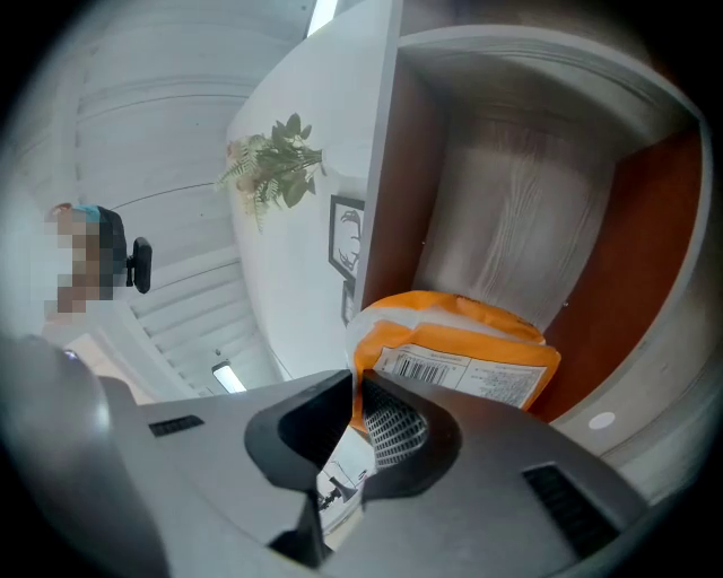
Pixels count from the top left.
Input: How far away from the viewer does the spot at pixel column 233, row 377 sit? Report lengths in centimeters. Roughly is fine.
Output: 172 cm
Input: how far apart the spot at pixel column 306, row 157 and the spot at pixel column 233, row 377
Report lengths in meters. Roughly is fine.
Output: 2.54 m
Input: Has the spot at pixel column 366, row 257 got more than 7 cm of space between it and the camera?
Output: yes
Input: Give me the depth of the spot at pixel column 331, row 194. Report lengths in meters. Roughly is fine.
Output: 0.33 m
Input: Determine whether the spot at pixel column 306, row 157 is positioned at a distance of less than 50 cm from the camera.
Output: yes
